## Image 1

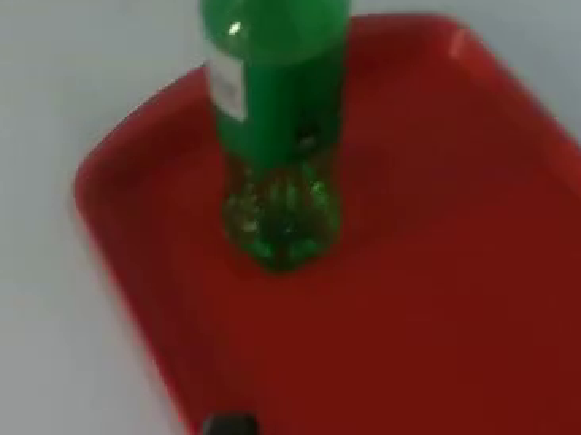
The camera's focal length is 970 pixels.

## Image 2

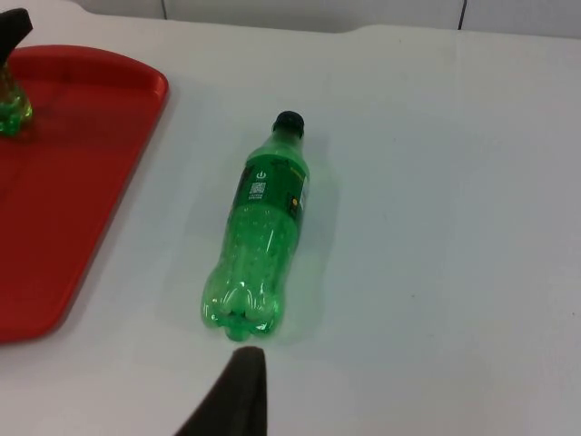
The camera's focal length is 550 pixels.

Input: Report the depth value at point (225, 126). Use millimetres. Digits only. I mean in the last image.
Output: 610
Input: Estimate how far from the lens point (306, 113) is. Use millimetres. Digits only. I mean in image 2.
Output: 622
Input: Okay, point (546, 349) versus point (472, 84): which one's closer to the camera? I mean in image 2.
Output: point (546, 349)
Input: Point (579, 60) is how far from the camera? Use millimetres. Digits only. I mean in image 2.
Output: 680
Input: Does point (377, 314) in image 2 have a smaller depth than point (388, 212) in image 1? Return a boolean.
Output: True
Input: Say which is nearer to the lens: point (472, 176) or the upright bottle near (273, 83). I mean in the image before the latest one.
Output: upright bottle near (273, 83)
